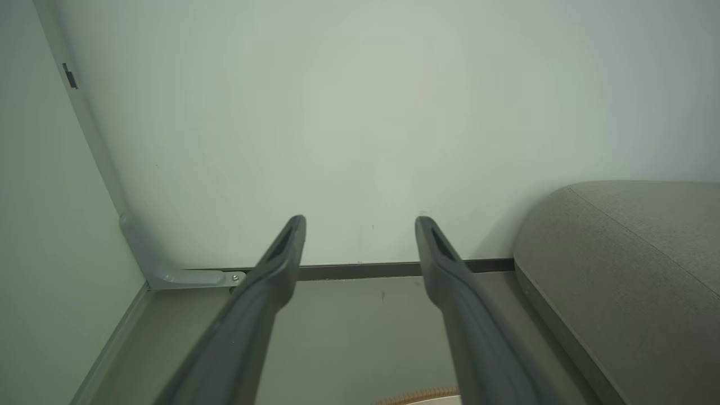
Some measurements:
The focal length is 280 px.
**Which is further into the scene, pixel (388, 373) or the seat at (636, 270)? Answer in a sentence.**
Between pixel (388, 373) and the seat at (636, 270), the greater distance from the camera belongs to pixel (388, 373).

**What's the straight distance from the seat at (636, 270) over to pixel (412, 375)? Use cm. Tell me briefly.**
Straight-line distance, the seat at (636, 270) to pixel (412, 375): 44.2 centimetres.

**Depth-wise, pixel (412, 375) or pixel (409, 320): which comes first? Answer in a sentence.**
When pixel (412, 375) and pixel (409, 320) are compared by distance to the camera, the closer is pixel (412, 375).

**Tell me how far it is between pixel (409, 320) and pixel (479, 29). Use cm. Answer in a sentence.**
In the real scene, pixel (409, 320) and pixel (479, 29) are separated by 62.8 centimetres, point to point.

